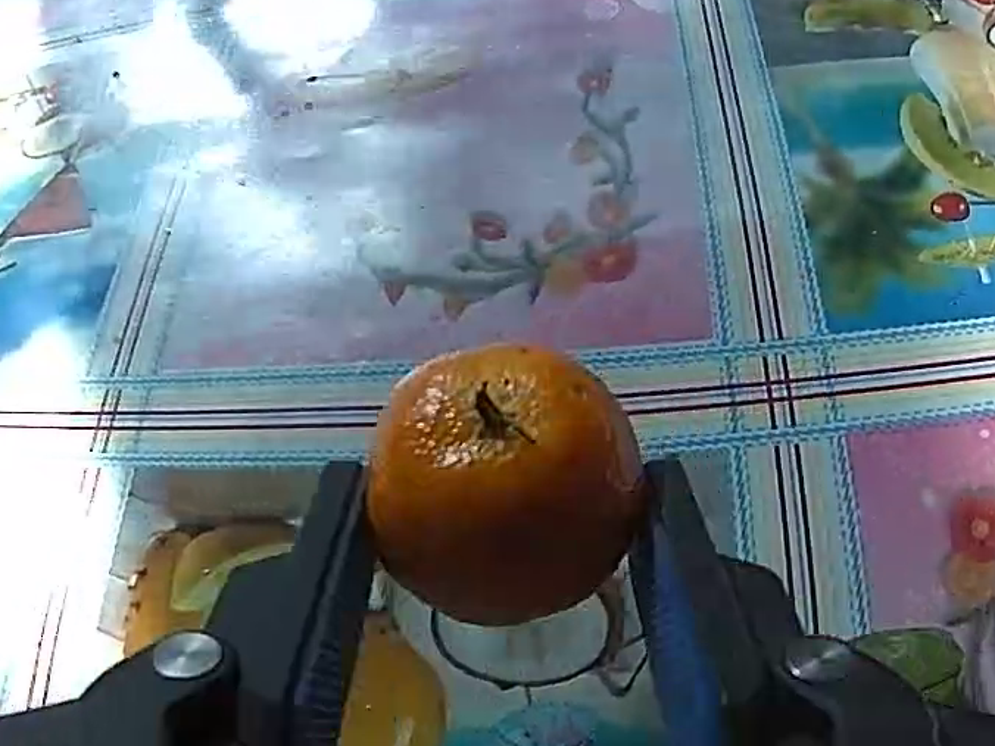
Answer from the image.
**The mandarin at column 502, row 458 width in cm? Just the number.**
3.2

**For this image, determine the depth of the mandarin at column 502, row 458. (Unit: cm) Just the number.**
9.9

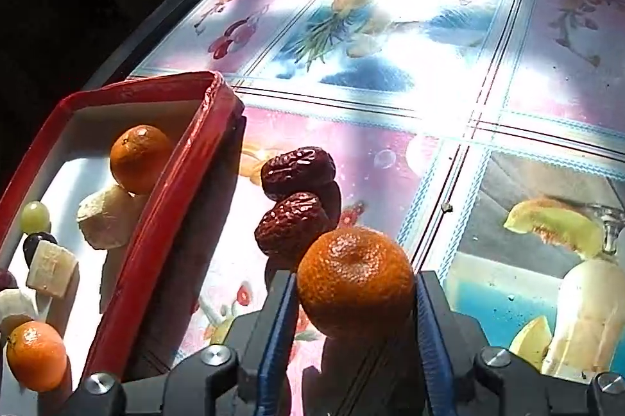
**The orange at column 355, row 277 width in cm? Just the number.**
3.4

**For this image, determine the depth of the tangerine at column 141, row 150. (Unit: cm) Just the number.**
18.0

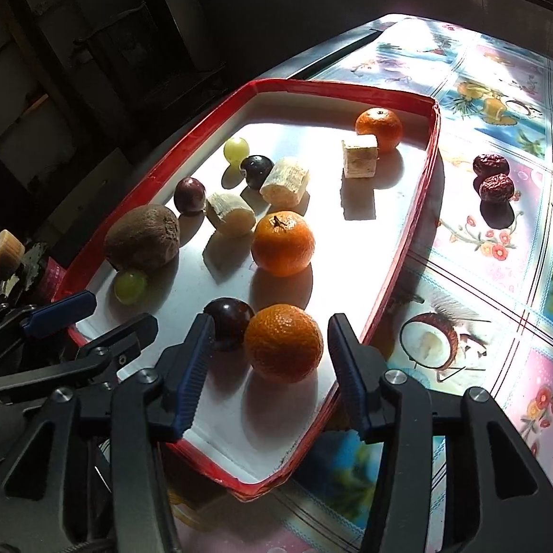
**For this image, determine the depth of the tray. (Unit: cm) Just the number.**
12.6

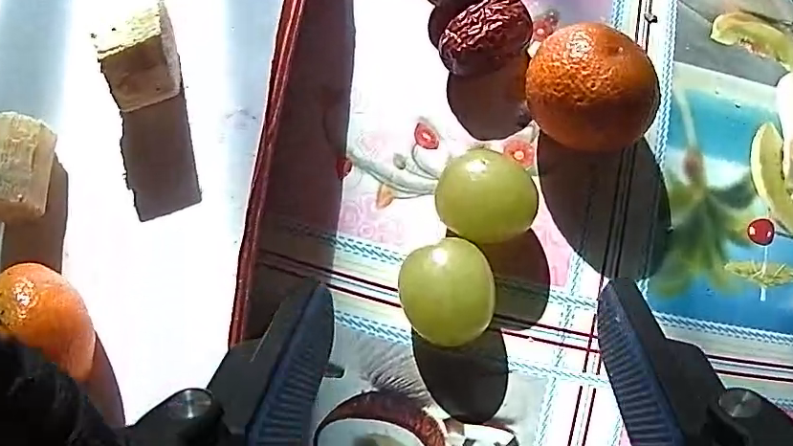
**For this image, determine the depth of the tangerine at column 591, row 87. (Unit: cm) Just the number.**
14.7

